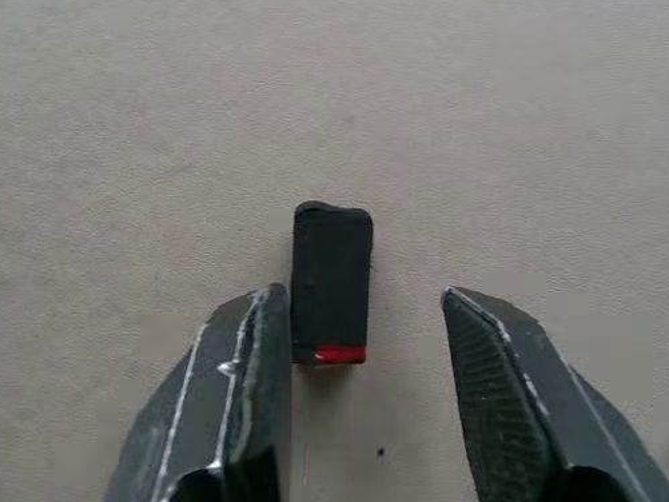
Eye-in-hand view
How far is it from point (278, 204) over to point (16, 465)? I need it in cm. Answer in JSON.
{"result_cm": 7.6}
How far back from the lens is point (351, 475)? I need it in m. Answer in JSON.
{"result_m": 0.106}
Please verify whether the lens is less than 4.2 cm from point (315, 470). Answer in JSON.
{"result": false}
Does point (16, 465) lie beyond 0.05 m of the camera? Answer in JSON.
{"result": true}
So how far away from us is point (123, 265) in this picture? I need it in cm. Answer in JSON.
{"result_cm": 11.2}
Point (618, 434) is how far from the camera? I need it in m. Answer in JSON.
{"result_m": 0.063}
